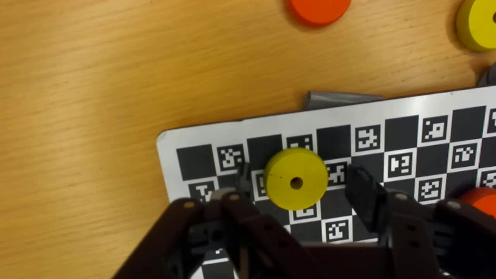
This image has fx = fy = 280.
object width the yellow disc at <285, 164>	3.7 centimeters
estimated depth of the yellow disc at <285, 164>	15.7 centimeters
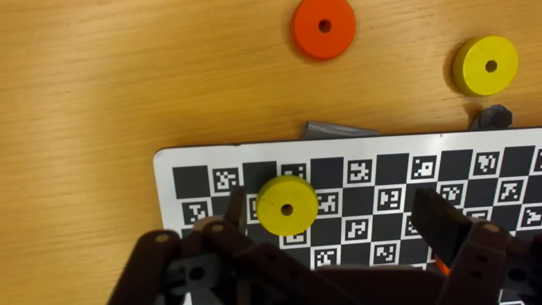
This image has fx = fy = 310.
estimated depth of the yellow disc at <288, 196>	17.8 centimeters
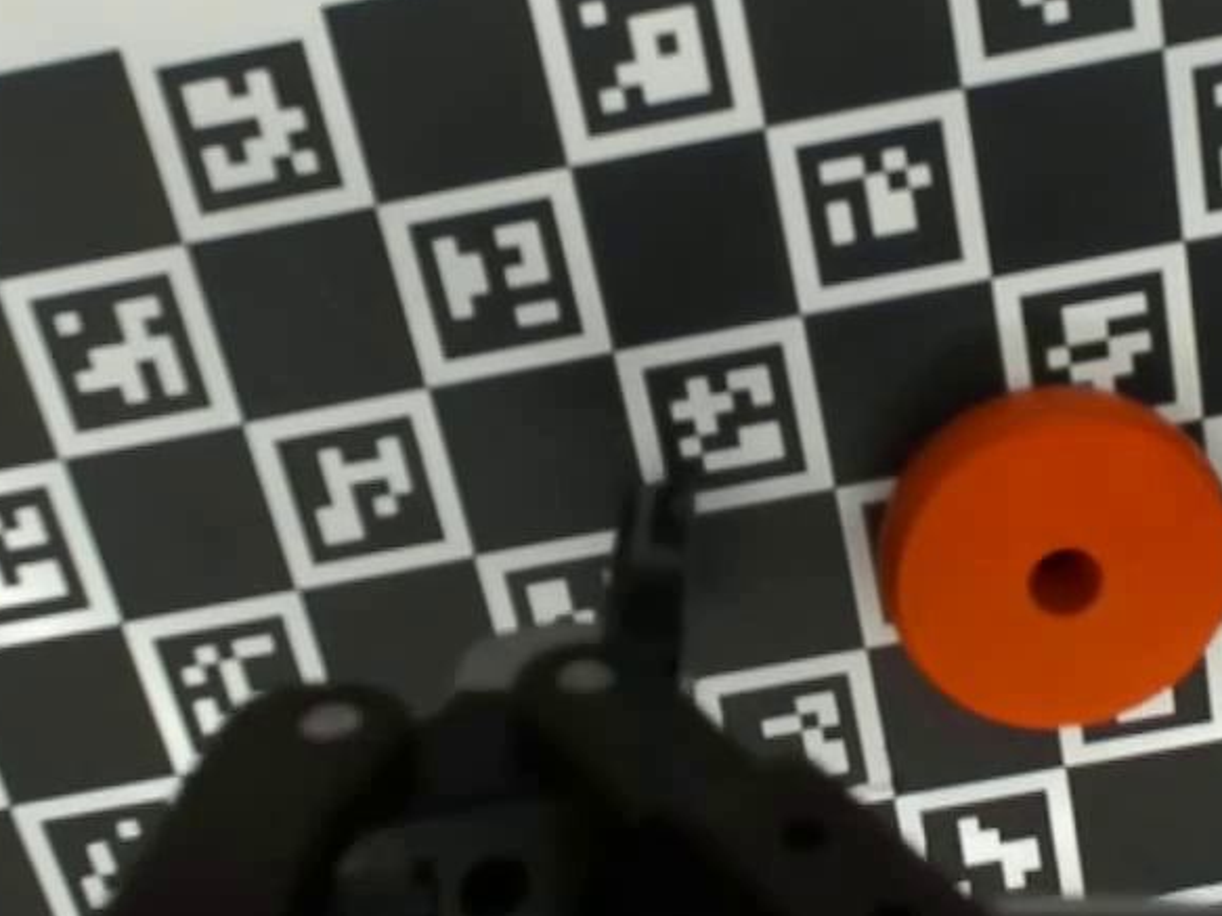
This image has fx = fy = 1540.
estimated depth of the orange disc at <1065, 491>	15.6 centimeters
